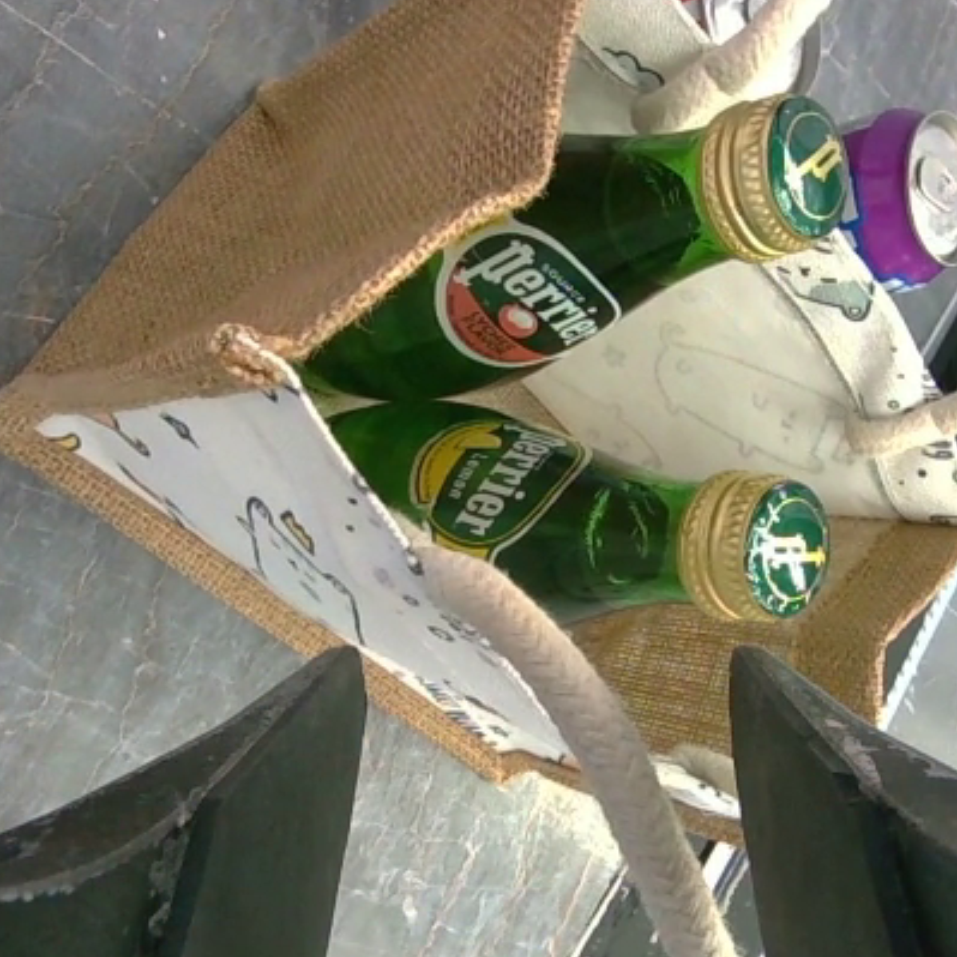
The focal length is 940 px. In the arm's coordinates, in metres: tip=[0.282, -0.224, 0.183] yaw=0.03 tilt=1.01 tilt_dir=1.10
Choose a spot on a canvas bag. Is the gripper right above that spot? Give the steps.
Canvas bag: pixel (250, 229)
Spot straight below the gripper: (419, 635)
Offset right in the picture ≈ 0.001 m
Offset up in the picture ≈ 0.099 m
Picture right, in the arm's axes = (cos(yaw), sin(yaw)) = (cos(0.03), sin(0.03)) = (1.000, 0.030)
Picture up, in the arm's axes = (-sin(yaw), cos(yaw)) = (-0.030, 1.000)
Move = offset right × picture right + offset up × picture up = 0.001 × (1.000, 0.030) + 0.099 × (-0.030, 1.000) = (-0.002, 0.099) m
Goal = tip + move = (0.282, -0.224) + (-0.002, 0.099) = (0.280, -0.125) m
Distance to move = √((-0.002)² + 0.099²) = 0.099 m
Lined up (within 0.02 m)? 0.099 ≥ 0.02, so no
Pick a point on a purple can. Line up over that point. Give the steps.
Purple can: pixel (912, 219)
Spot straight below the gripper: (419, 635)
Offset right in the picture ≈ 0.209 m
Offset up in the picture ≈ 0.122 m
Picture right, in the arm's axes = (cos(yaw), sin(yaw)) = (cos(0.03), sin(0.03)) = (1.000, 0.030)
Picture up, in the arm's axes = (-sin(yaw), cos(yaw)) = (-0.030, 1.000)
Move = offset right × picture right + offset up × picture up = 0.209 × (1.000, 0.030) + 0.122 × (-0.030, 1.000) = (0.205, 0.128) m
Goal = tip + move = (0.282, -0.224) + (0.205, 0.128) = (0.487, -0.096) m
Distance to move = √(0.205² + 0.128²) = 0.242 m
Already lined up (within 0.02 m)? 0.242 ≥ 0.02, so no
